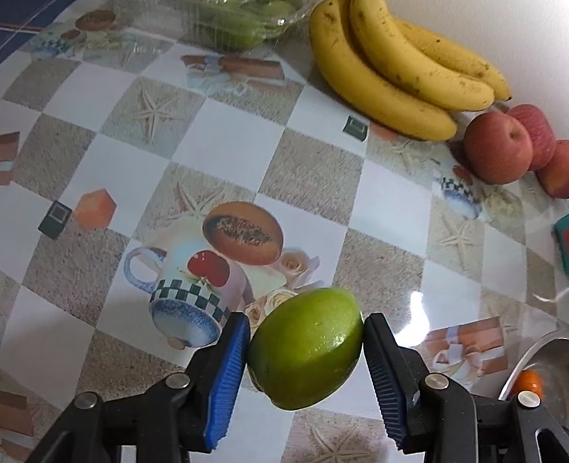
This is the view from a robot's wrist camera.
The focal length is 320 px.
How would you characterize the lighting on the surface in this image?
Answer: The scene is adequately lit, with a bright glare reflecting off the surface near the gripper.
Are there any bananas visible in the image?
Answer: Yes, there are bananas near the top of the image.
Could you work out the distance between the green fruit seen at [305, 351] and point [245, 460]? Answer in cm.
Answer: 11.7
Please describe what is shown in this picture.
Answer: A black two-fingered gripper holds a rounded green fruit above a table with a checkered, printed covering, with bananas and reddish fruits lying toward the upper right.
How far into the scene is point [70, 380], counting from the camera? Answer in cm.
Answer: 15.0
How far back is point [543, 358] relative to point [245, 460], as seen by the camera? Answer in cm.
Answer: 5.8
How far from the camera would you say point [415, 138] is? Answer in cm.
Answer: 27.9
